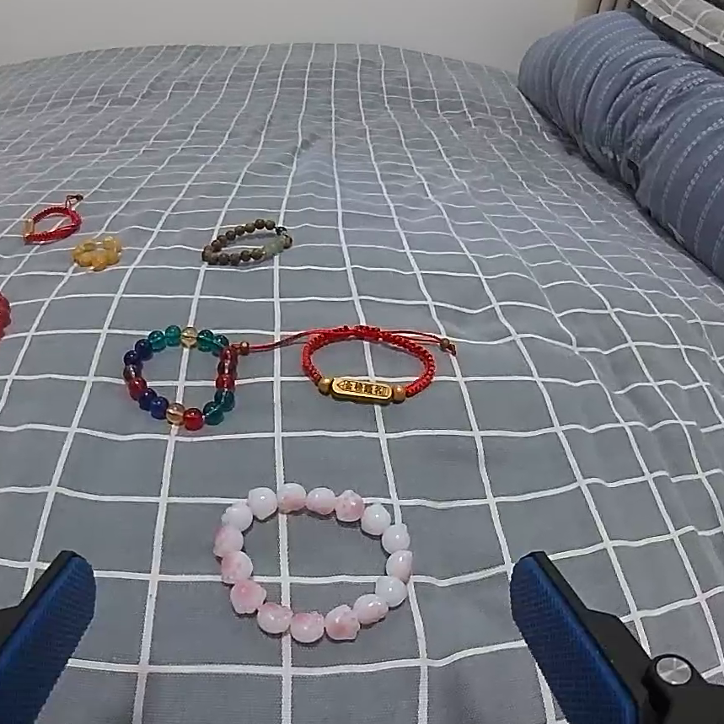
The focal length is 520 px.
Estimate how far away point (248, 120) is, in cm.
66.9
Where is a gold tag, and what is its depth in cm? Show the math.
Position in the image: (347, 389)
Endpoints: (331, 387), (391, 394)
Size in the image = √((391 - 331)² + (394 - 387)²) = 60 px
Real size ≈ 3.1 cm
Distance from the camera = focal length × real size / size in the image = 520 × 3.1 / 60 = 26.9 cm
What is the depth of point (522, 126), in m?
0.783
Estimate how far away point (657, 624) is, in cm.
17.3
